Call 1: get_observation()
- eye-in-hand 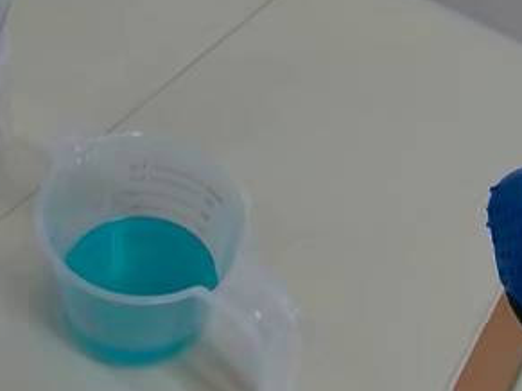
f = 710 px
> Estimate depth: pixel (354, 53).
about 53.7 cm
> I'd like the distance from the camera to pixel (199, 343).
about 36.7 cm
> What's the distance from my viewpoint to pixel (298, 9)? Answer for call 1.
about 56.0 cm
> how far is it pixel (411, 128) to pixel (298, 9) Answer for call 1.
about 14.3 cm
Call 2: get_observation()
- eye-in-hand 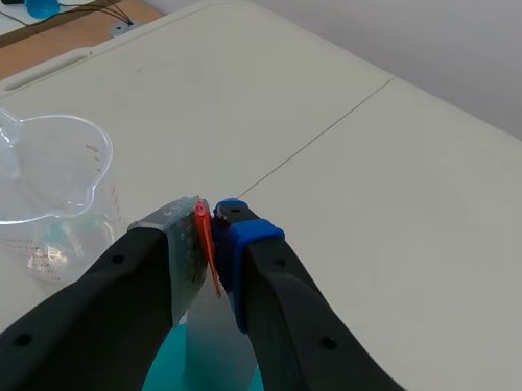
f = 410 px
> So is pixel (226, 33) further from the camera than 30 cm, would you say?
yes
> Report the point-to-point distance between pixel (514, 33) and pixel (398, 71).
about 16.2 cm
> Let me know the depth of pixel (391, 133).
about 40.7 cm
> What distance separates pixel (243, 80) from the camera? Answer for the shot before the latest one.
about 49.9 cm
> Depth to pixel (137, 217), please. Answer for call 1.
about 36.1 cm
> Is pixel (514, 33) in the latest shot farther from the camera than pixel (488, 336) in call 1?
yes
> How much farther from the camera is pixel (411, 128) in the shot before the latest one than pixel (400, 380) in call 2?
23.5 cm
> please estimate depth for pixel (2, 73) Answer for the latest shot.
about 77.3 cm
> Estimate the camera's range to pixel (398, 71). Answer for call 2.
about 61.8 cm
